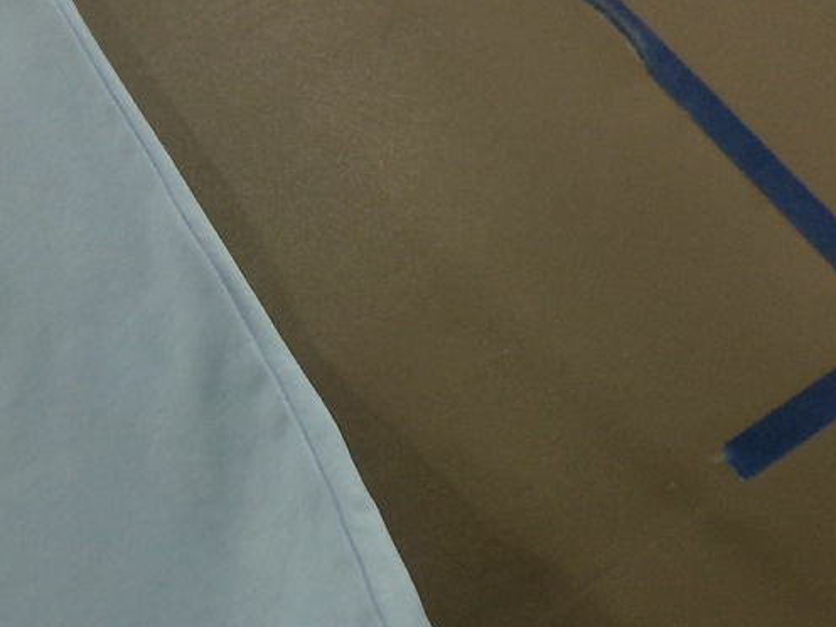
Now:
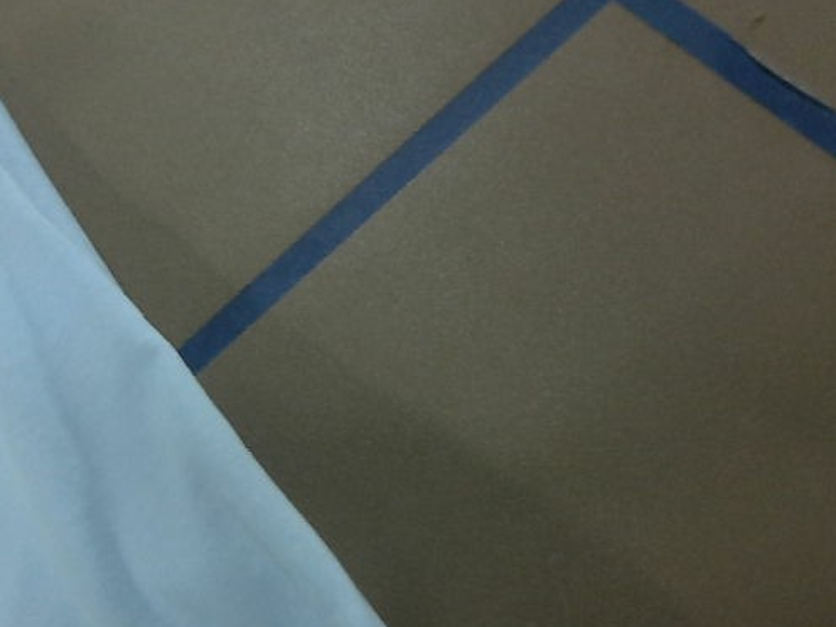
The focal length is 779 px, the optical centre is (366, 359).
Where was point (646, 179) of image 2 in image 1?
out of view
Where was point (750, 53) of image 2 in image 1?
out of view
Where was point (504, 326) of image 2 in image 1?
out of view
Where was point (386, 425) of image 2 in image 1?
out of view
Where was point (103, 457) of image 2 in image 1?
out of view
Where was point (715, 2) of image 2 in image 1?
out of view
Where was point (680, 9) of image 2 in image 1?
out of view
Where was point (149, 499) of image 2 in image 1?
out of view
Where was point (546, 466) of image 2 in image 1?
out of view
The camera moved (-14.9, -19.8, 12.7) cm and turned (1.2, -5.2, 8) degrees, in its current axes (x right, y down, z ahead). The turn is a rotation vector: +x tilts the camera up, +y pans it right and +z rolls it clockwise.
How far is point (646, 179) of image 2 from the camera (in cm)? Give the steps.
In image 1: out of view, so can't triangulate
Depth ≈ 19.2 cm
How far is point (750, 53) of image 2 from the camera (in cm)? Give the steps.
In image 1: out of view, so can't triangulate
Depth ≈ 19.4 cm
